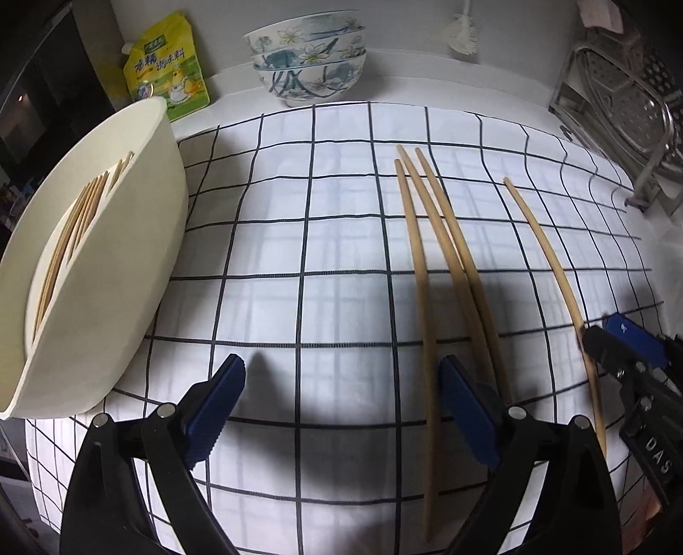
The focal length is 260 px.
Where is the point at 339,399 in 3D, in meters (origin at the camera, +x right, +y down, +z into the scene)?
(-0.001, 0.052, 0.113)

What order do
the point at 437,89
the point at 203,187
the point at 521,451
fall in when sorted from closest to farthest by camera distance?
the point at 521,451, the point at 203,187, the point at 437,89

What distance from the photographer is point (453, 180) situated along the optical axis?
16.8 cm

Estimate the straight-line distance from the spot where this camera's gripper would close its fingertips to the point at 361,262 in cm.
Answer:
5.0

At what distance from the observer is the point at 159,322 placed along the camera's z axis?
0.132 metres

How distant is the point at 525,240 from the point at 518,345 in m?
0.075

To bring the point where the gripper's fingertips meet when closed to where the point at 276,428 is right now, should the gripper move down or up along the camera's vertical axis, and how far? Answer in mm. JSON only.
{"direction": "down", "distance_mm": 32}

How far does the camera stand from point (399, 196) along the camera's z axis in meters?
0.162

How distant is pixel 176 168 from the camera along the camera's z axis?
131mm

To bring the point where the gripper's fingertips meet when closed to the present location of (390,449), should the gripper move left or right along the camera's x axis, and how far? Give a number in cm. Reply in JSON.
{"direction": "right", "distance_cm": 2.3}

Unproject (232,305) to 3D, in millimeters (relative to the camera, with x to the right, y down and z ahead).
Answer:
(-60, 10, 135)

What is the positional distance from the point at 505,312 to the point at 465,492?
99 mm

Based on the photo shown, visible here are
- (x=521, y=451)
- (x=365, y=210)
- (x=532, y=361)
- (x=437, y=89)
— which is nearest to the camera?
(x=521, y=451)

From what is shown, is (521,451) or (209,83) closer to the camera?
(521,451)

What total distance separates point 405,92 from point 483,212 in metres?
0.203

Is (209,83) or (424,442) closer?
(424,442)

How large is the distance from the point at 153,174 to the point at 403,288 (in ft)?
0.475

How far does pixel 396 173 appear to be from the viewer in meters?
0.171

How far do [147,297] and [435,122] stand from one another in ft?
0.778

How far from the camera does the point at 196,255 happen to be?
5.91 inches

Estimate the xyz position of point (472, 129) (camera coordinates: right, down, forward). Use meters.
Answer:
(0.109, -0.131, 0.169)

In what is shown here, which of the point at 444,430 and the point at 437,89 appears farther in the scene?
the point at 437,89

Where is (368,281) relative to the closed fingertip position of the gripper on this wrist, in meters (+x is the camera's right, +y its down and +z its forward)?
(0.015, -0.037, 0.006)

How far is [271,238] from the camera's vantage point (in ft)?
0.500

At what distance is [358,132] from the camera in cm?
18.4

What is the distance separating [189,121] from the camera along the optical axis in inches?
10.09

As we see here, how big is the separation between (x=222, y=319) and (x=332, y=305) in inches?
2.40
